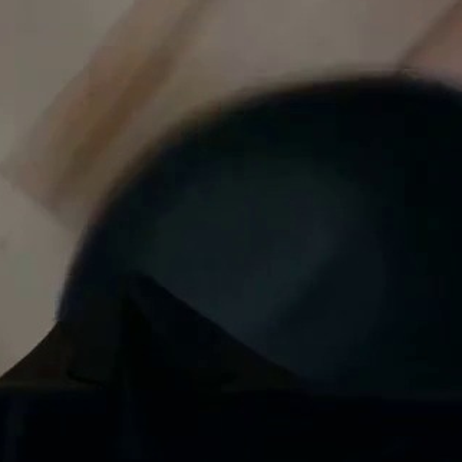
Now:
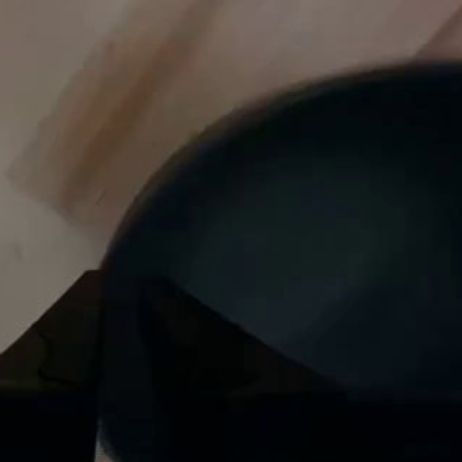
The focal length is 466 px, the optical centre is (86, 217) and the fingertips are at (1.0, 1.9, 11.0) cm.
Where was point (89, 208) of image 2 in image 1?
[75, 207]
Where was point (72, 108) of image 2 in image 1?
[62, 113]
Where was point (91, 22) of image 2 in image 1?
[90, 23]
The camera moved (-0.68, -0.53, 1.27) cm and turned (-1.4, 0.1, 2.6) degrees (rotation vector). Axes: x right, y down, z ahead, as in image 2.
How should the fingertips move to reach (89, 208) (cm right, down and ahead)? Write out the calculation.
In image 1: (75, 207)
Lens distortion: small
Corrected for the turn = (75, 207) rotated by (1.4, -0.1, -2.6) degrees = (73, 196)
Disparity in x = 73 − 89 = -16 px
Pixels from centre = 73 − 86 = -13 px
Depth = (focal length × move right − pixels from centre × move ahead) / disparity = (466 × (-0.68) − (-13) × 1.27) / (-16) = (-316.88 − (-16.51)) / (-16) = -300.37 / (-16) = 18.8 cm
Right of the camera = (x − centre x) × depth / focal length = (89 − 86) × 18.8 / 466 = 0.1 cm
Down from the camera = (y − centre y) × depth / focal length = (208 − 217) × 18.8 / 466 = -0.4 cm
Offset = (right, down, depth) − fingertips = (0.1, -0.4, 18.8) − (1.0, 1.9, 11.0) = (-0.9, -2.3, 7.8) cm
If I closed now, would that point be between the fingertips? no
